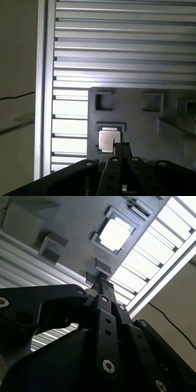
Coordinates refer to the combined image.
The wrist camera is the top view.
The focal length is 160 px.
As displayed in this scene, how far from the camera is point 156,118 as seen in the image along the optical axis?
31.7 centimetres

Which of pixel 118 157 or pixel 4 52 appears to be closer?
pixel 118 157

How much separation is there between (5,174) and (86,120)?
4.099ft

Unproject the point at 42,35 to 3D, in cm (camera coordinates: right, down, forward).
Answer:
(-11.3, -12.7, 33.8)

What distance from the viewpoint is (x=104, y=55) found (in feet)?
1.081

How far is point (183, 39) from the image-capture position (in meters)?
0.315

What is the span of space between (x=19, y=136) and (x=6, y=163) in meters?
0.237

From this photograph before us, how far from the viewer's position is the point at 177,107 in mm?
309

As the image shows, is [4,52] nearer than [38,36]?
No

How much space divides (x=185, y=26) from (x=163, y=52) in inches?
2.71

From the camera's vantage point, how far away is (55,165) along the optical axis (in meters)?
0.344

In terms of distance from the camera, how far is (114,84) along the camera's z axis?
0.329 m

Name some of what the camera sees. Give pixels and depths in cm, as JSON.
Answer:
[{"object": "fixture plate", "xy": [141, 126], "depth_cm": 32.0}, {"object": "cpu", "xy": [108, 139], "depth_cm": 31.1}]

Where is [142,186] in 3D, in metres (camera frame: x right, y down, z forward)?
(0.022, 0.044, 0.078)

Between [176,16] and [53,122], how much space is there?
1.085ft

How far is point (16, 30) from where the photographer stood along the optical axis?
120.7 cm

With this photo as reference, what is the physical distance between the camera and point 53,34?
0.338 meters

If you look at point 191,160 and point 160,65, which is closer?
point 191,160
